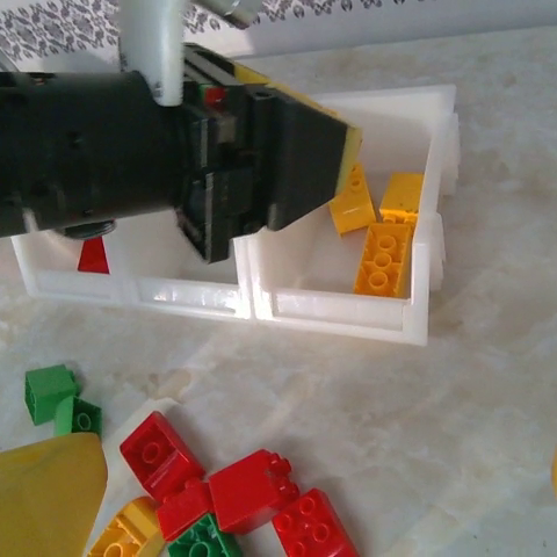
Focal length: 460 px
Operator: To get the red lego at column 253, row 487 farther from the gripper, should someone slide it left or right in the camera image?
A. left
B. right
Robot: A
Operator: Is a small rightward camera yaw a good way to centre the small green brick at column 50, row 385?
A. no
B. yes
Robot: A
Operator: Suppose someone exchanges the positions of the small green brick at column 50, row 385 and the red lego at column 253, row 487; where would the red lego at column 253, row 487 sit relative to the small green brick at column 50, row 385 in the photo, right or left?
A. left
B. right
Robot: A
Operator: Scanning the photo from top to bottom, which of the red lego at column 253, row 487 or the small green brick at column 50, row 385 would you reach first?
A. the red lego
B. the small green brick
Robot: B
